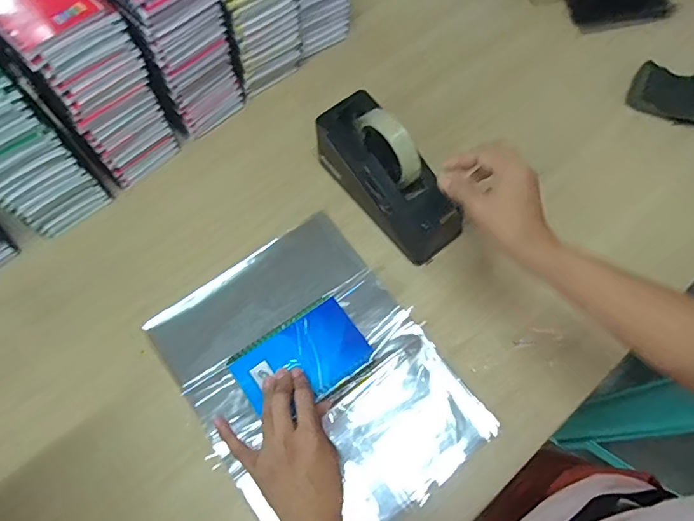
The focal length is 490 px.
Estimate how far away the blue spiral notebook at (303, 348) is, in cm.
50.3
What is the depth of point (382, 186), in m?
0.535
